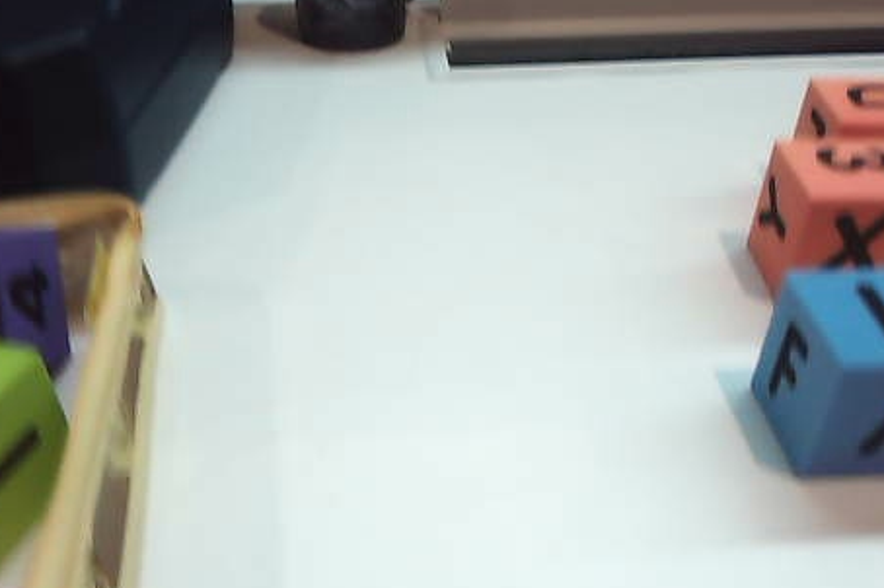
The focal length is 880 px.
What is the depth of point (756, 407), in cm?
31.9
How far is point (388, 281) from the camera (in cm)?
38.5
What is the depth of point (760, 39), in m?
0.599
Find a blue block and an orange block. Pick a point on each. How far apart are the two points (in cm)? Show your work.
Blue block: pixel (877, 374), depth: about 26.1 cm
Orange block: pixel (842, 203), depth: about 33.4 cm
Difference across the image: about 7.1 cm
Depth difference = 33.4 - 26.1 = 7.3 cm
Total distance = sqrt(difference across the image^2 + depth difference^2) = sqrt(7.1^2 + 7.3^2) = 10.2 cm
